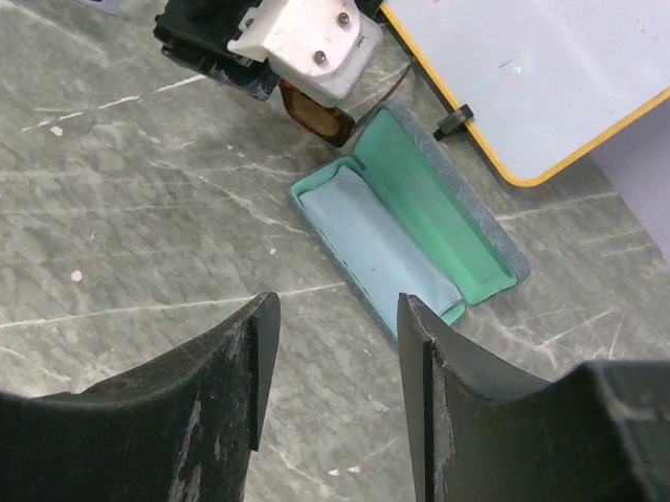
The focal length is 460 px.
The vector from the surface at (407, 257) to the surface at (553, 220) has a length of 0.173 meters.
Out of the surface at (407, 257) and the surface at (58, 283), closest to the camera is the surface at (58, 283).
The direct distance between the surface at (337, 451) and the surface at (58, 283) works out to 0.215 meters.
Measured from the camera, the surface at (88, 94) is 0.353 meters away.
Between the surface at (111, 56) and the surface at (553, 220), the lens is nearest to the surface at (111, 56).
The estimated distance from the surface at (111, 56) to the surface at (88, 94) is 0.040 meters.
The estimated depth of the surface at (337, 451) from the camera is 0.310 meters.
The surface at (468, 246) appears at a camera distance of 0.320 meters.
